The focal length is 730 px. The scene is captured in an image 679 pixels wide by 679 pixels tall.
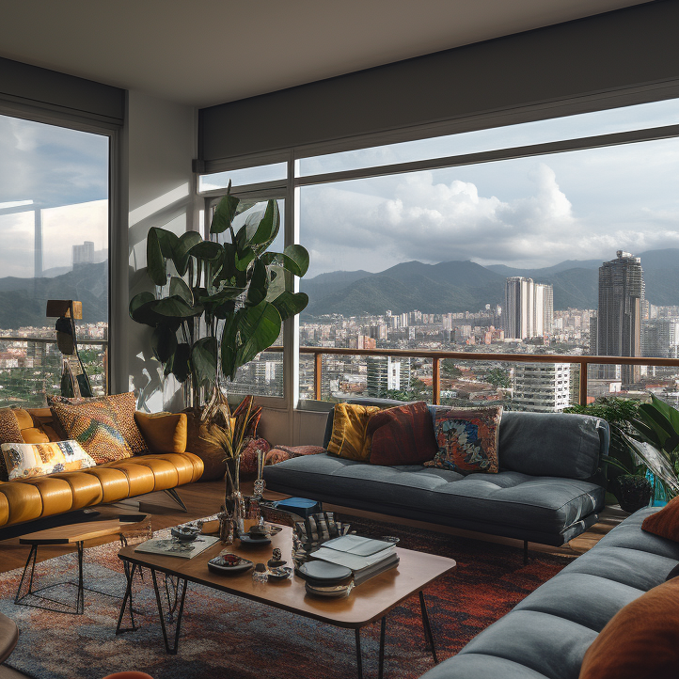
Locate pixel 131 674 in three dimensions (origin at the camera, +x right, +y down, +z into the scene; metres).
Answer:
(-0.39, 0.62, 1.30)

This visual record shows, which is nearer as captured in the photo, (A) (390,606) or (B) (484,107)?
(A) (390,606)

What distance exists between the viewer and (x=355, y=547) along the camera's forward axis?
2.67m

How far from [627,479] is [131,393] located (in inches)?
137

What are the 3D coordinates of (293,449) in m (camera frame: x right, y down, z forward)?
(-0.36, 0.86, 5.66)

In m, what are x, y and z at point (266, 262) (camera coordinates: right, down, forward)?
(-0.59, -0.61, 5.82)

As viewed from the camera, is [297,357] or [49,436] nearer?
[49,436]

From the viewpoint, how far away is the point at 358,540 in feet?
9.02

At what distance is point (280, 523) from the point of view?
379 cm

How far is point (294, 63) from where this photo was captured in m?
5.49

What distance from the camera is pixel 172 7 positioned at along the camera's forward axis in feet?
14.4

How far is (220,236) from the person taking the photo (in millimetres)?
6660

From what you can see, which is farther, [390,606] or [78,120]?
[78,120]

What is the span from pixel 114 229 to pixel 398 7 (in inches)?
117

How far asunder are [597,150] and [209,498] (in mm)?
3619

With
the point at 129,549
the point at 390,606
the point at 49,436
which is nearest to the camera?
the point at 390,606

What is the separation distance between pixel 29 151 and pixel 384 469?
364 cm

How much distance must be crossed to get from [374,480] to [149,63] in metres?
3.50

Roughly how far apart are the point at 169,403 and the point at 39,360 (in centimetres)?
137

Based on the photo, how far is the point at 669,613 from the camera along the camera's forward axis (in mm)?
1499

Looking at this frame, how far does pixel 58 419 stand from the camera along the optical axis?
4.70 metres

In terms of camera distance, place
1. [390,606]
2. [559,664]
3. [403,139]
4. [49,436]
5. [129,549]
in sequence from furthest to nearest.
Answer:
[403,139]
[49,436]
[129,549]
[390,606]
[559,664]

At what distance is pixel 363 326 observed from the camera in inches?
250
